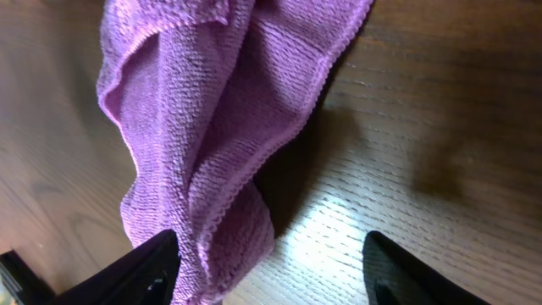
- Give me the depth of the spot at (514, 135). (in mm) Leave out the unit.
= 89
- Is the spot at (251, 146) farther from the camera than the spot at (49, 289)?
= no
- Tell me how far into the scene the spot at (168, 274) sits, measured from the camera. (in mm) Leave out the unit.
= 87
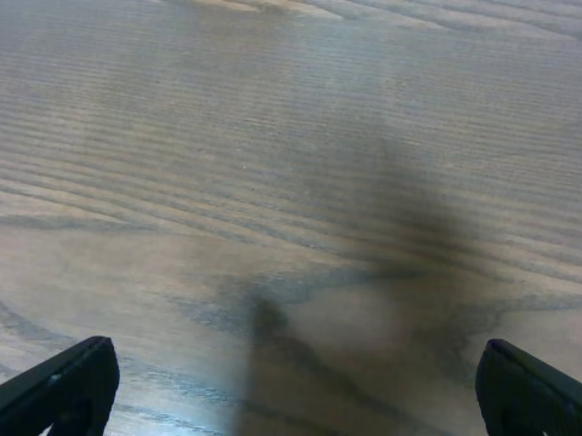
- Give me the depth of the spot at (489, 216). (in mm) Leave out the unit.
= 209
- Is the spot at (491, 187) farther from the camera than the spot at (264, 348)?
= yes
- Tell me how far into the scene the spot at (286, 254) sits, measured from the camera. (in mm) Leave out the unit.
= 205
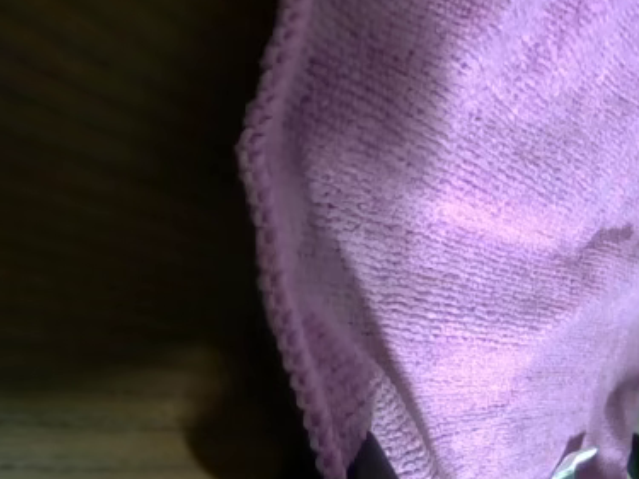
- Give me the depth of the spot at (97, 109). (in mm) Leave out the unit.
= 78
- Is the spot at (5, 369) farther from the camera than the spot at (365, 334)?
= no
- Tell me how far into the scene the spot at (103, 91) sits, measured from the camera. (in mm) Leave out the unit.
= 78
